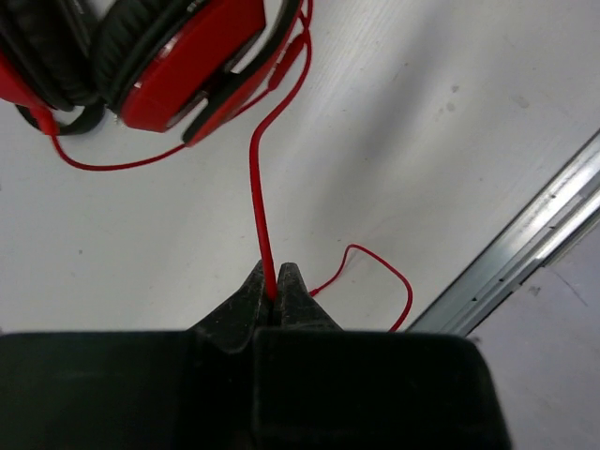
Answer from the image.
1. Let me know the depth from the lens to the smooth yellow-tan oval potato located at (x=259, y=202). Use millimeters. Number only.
Not found
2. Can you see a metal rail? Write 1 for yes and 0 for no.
1
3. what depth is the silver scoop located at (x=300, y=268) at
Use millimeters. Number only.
Silver scoop not found
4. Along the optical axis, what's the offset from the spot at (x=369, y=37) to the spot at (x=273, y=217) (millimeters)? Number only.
74
